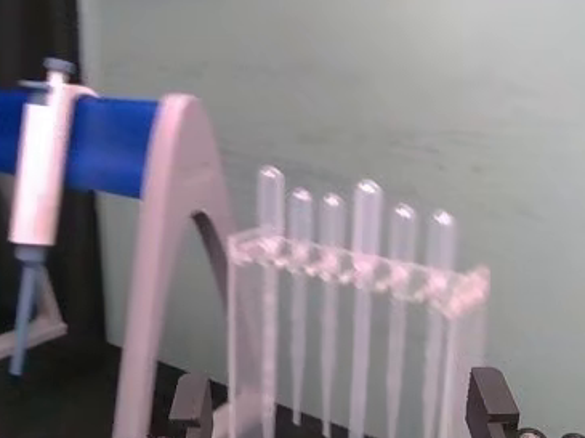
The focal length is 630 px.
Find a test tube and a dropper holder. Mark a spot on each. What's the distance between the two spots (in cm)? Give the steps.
Test tube: at (369, 193), depth: about 35.0 cm
Dropper holder: at (366, 329), depth: about 38.1 cm
Difference in the image plane: about 8.2 cm
Depth difference = 38.1 - 35.0 = 3.1 cm
Straight-line distance = sqrt(difference in the image plane^2 + depth difference^2) = sqrt(8.2^2 + 3.1^2) = 8.8 cm
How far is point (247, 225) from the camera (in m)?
0.918
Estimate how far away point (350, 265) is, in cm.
38.2
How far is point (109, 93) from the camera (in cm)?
101.4
